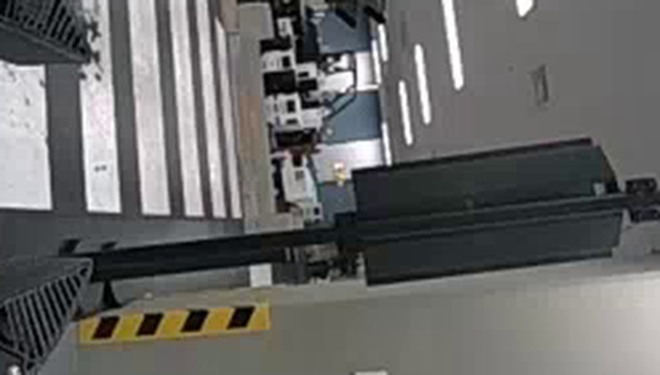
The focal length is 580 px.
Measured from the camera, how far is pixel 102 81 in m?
2.807

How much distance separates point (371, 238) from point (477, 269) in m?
0.352

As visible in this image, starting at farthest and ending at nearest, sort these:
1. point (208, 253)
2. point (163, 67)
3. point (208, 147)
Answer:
point (208, 147) → point (163, 67) → point (208, 253)

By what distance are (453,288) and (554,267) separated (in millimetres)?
554

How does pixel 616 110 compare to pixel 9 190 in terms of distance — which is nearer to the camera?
pixel 9 190

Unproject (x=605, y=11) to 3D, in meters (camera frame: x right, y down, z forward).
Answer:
(1.528, -0.988, 3.309)

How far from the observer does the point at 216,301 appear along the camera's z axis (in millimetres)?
2491

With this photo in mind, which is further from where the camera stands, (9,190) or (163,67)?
(163,67)

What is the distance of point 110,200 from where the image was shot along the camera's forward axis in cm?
278.7

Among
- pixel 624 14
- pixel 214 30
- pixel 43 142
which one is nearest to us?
pixel 43 142

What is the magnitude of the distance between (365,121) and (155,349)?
7.570 metres

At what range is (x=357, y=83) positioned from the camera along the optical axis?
31.192 feet

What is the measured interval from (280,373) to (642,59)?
2.346 meters

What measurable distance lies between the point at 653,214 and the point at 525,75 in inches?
131.93

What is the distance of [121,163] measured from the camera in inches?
116.66

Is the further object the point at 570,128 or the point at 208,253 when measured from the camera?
the point at 570,128

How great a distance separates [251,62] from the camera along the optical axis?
291.08 inches

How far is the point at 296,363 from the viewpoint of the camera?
7.502 feet

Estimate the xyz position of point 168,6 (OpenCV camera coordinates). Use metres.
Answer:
(-1.213, -1.360, 4.180)

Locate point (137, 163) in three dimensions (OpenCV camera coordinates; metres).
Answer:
(-1.107, -0.138, 3.215)

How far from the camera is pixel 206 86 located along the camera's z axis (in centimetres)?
523.4

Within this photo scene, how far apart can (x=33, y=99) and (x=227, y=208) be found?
369.0 centimetres

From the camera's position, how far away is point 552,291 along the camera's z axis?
2.290m
